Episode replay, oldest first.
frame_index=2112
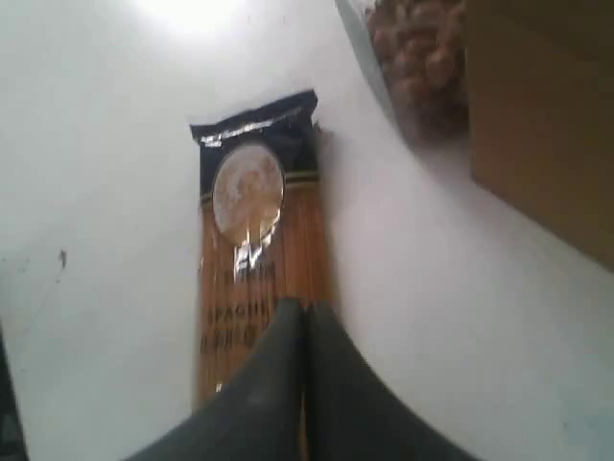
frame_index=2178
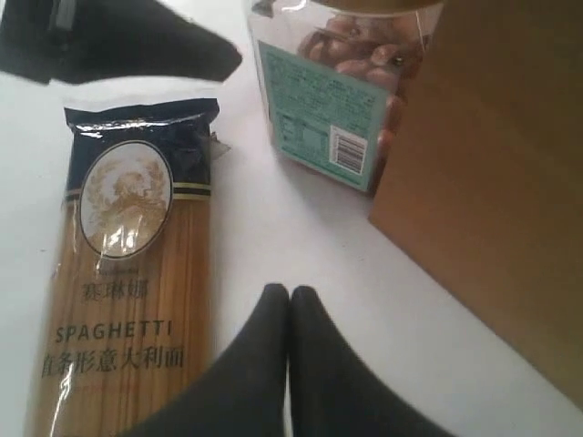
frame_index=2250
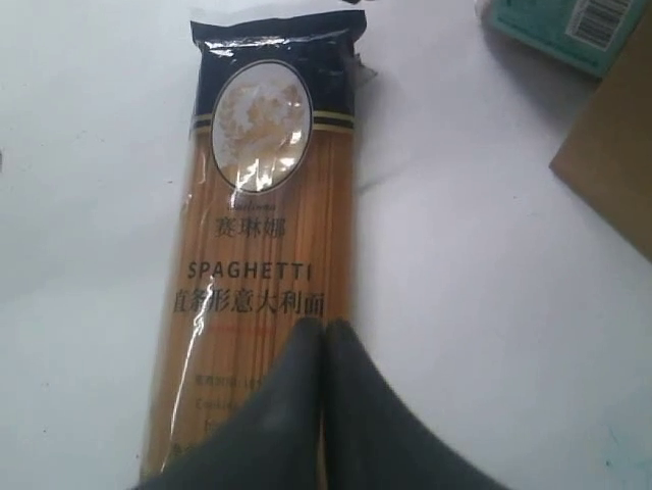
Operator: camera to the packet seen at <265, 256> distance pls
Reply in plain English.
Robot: From the lens, the packet seen at <265, 256> is about 229 millimetres away.
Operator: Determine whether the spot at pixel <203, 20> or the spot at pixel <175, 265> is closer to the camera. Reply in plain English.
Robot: Of the spot at pixel <203, 20> and the spot at pixel <175, 265>, the shallower in depth is the spot at pixel <175, 265>.
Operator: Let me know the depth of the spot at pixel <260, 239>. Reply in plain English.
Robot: The camera sees the spot at pixel <260, 239> at a depth of 232 millimetres.
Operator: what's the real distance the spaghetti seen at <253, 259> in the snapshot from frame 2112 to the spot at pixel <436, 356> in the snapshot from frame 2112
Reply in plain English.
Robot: Straight-line distance, the spaghetti seen at <253, 259> in the snapshot from frame 2112 to the spot at pixel <436, 356> in the snapshot from frame 2112: 118 millimetres.
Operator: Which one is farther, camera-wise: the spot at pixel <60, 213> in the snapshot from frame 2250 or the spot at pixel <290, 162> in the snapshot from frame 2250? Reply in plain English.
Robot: Seen from the camera, of the spot at pixel <60, 213> in the snapshot from frame 2250 and the spot at pixel <290, 162> in the snapshot from frame 2250 the further one is the spot at pixel <60, 213> in the snapshot from frame 2250.
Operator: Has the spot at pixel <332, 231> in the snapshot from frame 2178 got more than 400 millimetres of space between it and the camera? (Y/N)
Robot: N
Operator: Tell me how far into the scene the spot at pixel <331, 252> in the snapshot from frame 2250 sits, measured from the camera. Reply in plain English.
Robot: The camera is separated from the spot at pixel <331, 252> in the snapshot from frame 2250 by 233 millimetres.
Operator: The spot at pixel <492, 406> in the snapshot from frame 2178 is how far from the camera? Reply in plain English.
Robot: The camera sees the spot at pixel <492, 406> in the snapshot from frame 2178 at a depth of 228 millimetres.
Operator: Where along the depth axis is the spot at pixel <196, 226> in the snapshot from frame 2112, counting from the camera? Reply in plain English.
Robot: The distance between the camera and the spot at pixel <196, 226> in the snapshot from frame 2112 comes out to 347 millimetres.
